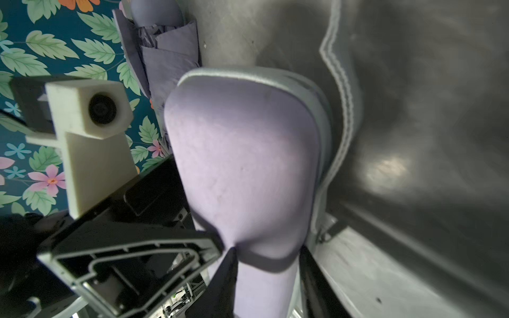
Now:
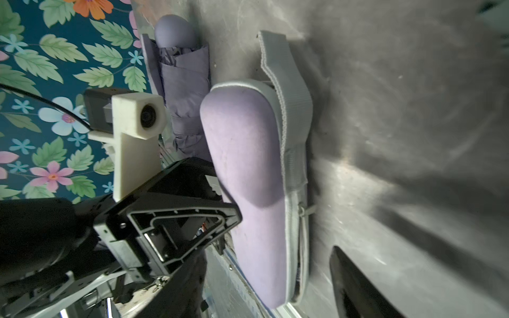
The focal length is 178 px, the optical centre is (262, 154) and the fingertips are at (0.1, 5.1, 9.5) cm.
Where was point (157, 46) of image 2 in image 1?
[135, 26]
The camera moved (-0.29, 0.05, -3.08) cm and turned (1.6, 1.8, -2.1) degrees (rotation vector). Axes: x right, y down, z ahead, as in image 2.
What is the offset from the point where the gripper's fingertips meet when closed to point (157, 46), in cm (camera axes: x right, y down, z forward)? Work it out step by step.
In image 1: (135, 26)
Lens distortion: small
With the camera's turn undone = (135, 26) rotated by (-1.6, -1.8, 2.1) degrees = (134, 26)
Parallax in x = 134 − 157 = -23 px
Pixels from centre = 134 − 262 = -128 px
Depth = (focal length × move right − pixels from centre × move ahead) ÷ parallax = (178 × (-0.29) − (-128) × (-3.08)) ÷ (-23) = (-51.62 − 394.24) ÷ (-23) = -445.86 ÷ (-23) = 19.4 cm
Right of the camera ≈ -11.5 cm
Down from the camera ≈ -11.0 cm
Offset = (right, down, depth) − fingertips = (-11.5, -11.0, 19.4) − (0.1, 5.1, 9.5) = (-11.6, -16.1, 9.9) cm
Between the fingers? no
